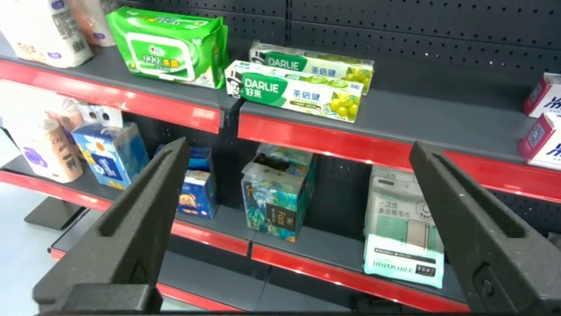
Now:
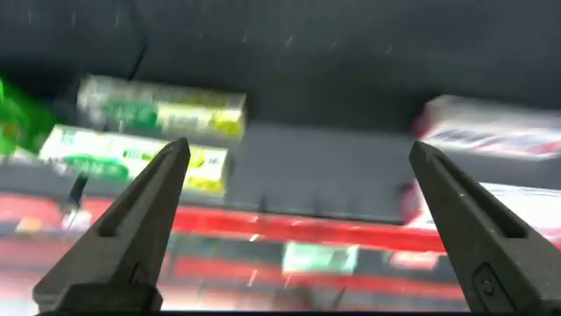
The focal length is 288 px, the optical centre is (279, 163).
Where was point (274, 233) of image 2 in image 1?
[399, 155]
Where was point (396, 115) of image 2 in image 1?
[497, 99]
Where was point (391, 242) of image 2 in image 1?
[512, 178]
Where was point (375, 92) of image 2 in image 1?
[475, 85]
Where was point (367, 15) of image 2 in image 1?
[468, 27]
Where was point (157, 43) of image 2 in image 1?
[293, 44]
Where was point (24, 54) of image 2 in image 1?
hidden
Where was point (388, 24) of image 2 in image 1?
[485, 36]
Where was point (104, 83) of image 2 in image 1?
[267, 46]
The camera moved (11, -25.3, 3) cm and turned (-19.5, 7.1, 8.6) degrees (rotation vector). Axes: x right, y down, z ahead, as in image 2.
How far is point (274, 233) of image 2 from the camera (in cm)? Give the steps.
Same point in image 1: (399, 155)
Lens distortion: small
Without the rotation = (399, 155) rotated by (19.5, -7.1, -8.6) degrees = (356, 38)
Parallax in y = 38 - 233 = -195 px
Pixels from centre = 38 - 163 = -125 px
Depth = (focal length × move down - pixels from centre × move ahead) / parallax = (288 × (-25.3) - (-125) × 3) / (-195) = (-7286.4 - (-375)) / (-195) = -6911.4 / (-195) = 35.4 cm
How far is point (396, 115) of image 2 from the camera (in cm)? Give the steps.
Same point in image 1: (497, 99)
Lens distortion: small
Without the rotation = (497, 99) rotated by (19.5, -7.1, -8.6) degrees = (455, -40)
Parallax in y = -40 - 115 = -155 px
Pixels from centre = -40 - 163 = -203 px
Depth = (focal length × move down - pixels from centre × move ahead) / parallax = (288 × (-25.3) - (-203) × 3) / (-155) = (-7286.4 - (-609)) / (-155) = -6677.4 / (-155) = 43.1 cm
